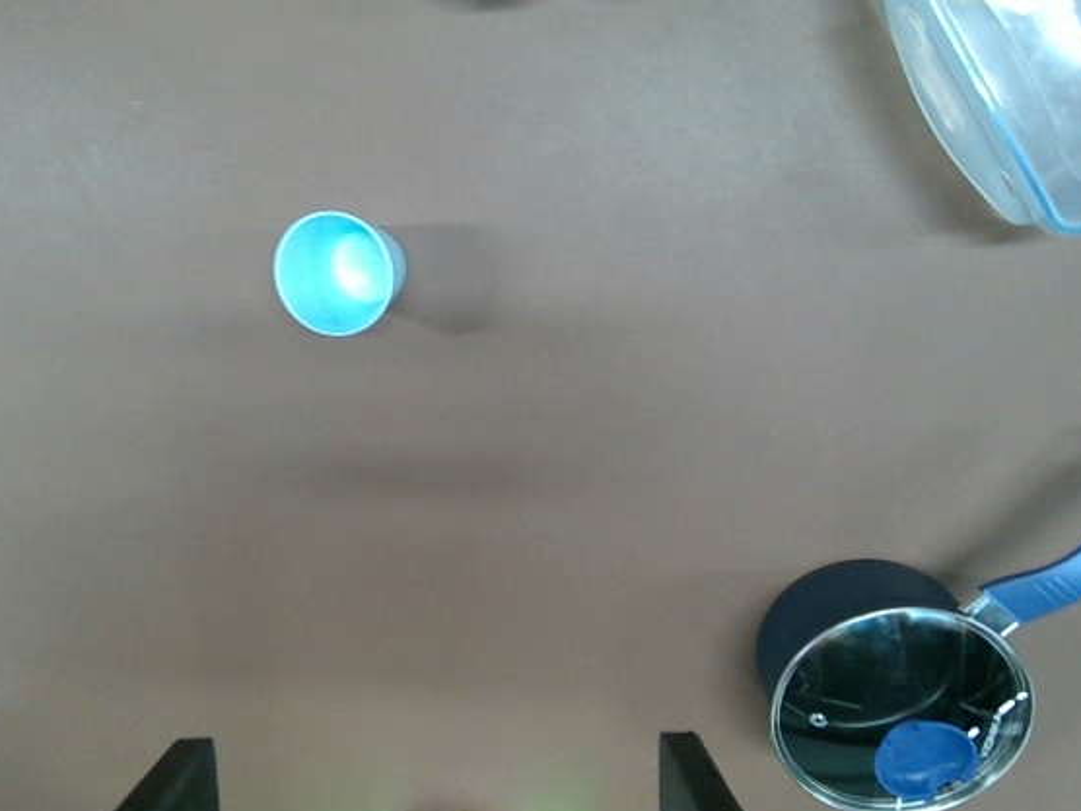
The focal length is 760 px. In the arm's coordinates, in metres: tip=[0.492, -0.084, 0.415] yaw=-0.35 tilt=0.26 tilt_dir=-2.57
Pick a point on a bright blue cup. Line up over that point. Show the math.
Bright blue cup: at (341, 267)
Spot straight below the gripper: (557, 374)
Error right in the picture: about -0.157 m
Error up in the picture: about 0.078 m
Picture right, in the arm's axes = (cos(yaw), sin(yaw)) = (cos(-0.35), sin(-0.35)) = (0.939, -0.343)
Picture up, in the arm's axes = (-sin(yaw), cos(yaw)) = (0.343, 0.939)
Move = error right * picture right + error up * picture up = -0.157 * (0.939, -0.343) + 0.078 * (0.343, 0.939) = (-0.121, 0.127) m
Goal = tip + move = (0.492, -0.084) + (-0.121, 0.127) = (0.371, 0.043) m
Distance to move = sqrt((-0.121)^2 + 0.127^2) = 0.175 m
Already lined up (within 0.02 m)? 0.175 >= 0.02, so no
